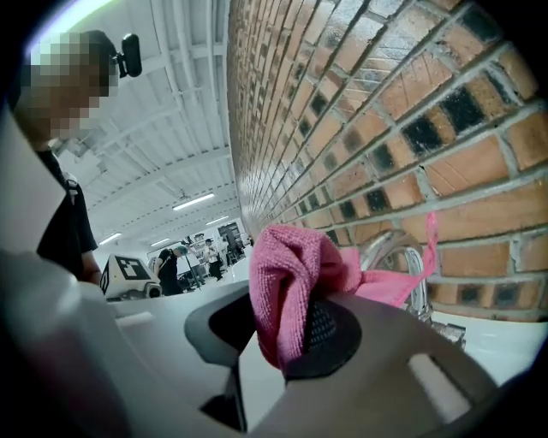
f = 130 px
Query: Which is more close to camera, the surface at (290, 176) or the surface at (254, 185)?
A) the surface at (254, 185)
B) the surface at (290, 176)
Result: B
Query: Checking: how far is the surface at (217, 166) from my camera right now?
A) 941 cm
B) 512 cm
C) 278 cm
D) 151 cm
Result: C
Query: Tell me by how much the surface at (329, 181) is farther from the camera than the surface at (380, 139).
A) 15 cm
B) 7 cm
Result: A
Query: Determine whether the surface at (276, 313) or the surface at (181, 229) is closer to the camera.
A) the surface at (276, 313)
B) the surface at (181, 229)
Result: A
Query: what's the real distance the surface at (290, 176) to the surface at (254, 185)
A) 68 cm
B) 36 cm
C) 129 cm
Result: A
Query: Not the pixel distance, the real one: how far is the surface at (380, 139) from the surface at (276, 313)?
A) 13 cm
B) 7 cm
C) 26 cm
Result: C
